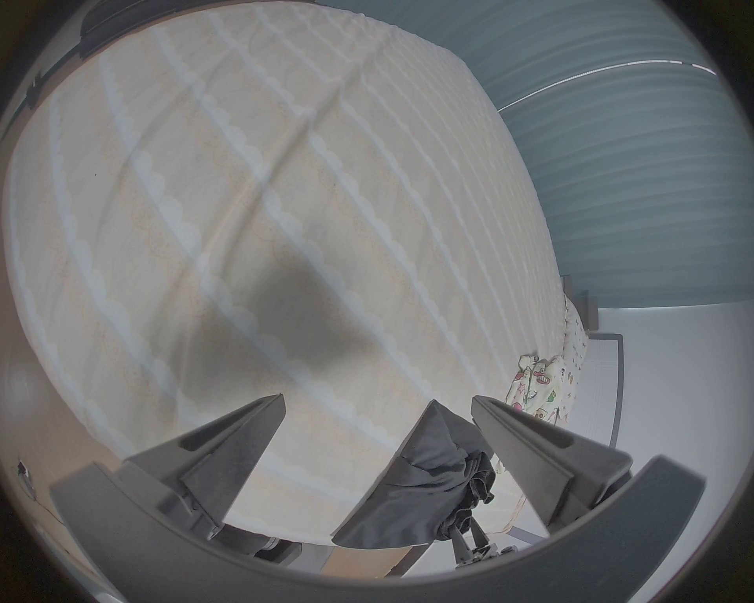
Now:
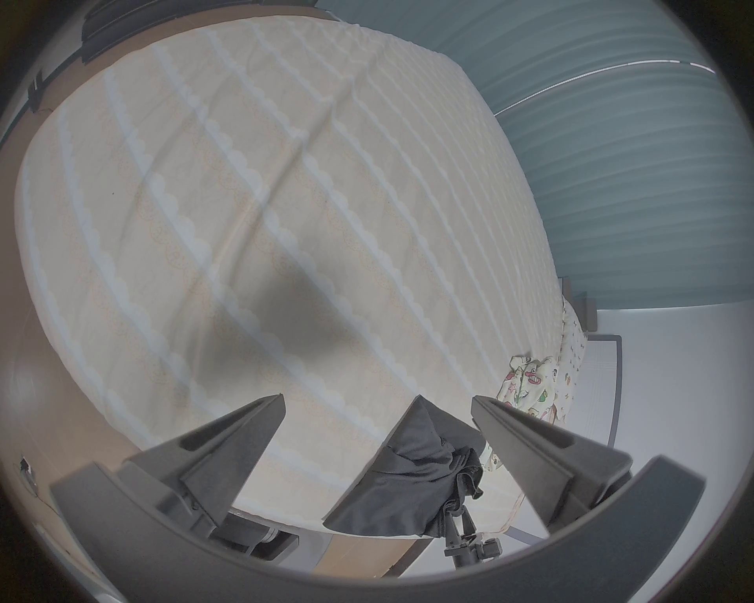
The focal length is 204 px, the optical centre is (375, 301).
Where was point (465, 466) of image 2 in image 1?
[478, 471]
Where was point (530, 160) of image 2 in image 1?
[533, 157]
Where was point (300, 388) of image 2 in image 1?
[305, 398]
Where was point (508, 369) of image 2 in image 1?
[517, 369]
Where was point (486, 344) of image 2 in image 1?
[497, 343]
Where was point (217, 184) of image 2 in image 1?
[211, 161]
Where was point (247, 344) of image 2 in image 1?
[243, 348]
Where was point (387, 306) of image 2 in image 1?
[401, 303]
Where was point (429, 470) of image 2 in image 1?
[445, 480]
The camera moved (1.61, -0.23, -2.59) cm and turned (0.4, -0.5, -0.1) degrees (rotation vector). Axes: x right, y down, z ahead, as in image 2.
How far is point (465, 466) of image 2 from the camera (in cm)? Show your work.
Match in image 1: (478, 471)
Lens distortion: too large to triangulate
Depth by eye ≈ 28.8 cm
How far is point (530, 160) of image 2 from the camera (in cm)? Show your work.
Match in image 1: (533, 157)
Lens distortion: too large to triangulate
Depth by eye ≈ 90.8 cm
